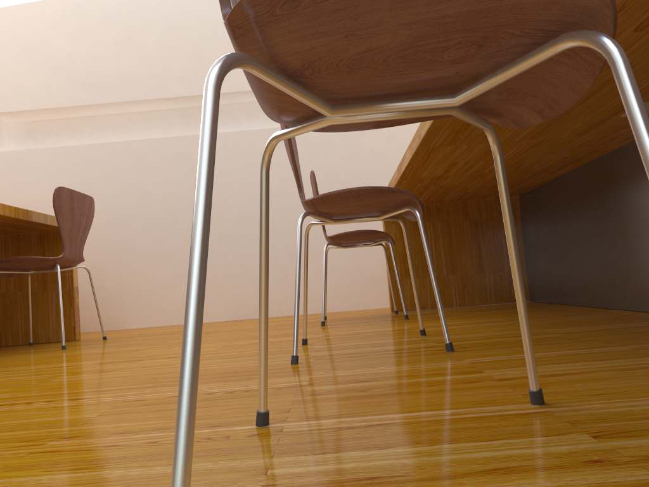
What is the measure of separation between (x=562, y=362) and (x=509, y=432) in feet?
1.56

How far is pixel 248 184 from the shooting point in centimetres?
360

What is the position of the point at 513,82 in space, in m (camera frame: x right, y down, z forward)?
(0.18, -0.16, 0.54)

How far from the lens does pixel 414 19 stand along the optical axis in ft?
1.36

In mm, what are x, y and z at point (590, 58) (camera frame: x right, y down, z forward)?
(221, -154, 468)

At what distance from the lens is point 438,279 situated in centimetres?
296

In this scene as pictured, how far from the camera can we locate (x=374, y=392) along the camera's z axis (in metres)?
0.90

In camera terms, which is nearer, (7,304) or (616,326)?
(616,326)

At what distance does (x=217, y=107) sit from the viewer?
402 mm

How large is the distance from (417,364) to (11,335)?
7.95 ft

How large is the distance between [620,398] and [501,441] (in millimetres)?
241

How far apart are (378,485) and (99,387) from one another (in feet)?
2.89

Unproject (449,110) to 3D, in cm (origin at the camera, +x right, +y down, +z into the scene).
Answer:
(13, -13, 56)

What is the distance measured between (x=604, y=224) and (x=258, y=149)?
219 centimetres

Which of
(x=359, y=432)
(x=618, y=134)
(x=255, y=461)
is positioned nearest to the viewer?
(x=255, y=461)

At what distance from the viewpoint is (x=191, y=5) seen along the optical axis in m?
3.70

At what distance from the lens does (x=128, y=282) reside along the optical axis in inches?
141

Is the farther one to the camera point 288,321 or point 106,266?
point 106,266

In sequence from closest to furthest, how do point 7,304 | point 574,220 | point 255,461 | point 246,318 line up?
point 255,461, point 574,220, point 7,304, point 246,318

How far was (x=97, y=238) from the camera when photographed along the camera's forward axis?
360 centimetres

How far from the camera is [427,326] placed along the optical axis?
199cm

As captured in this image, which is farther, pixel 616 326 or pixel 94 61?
pixel 94 61

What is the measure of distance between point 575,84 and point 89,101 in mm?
3696
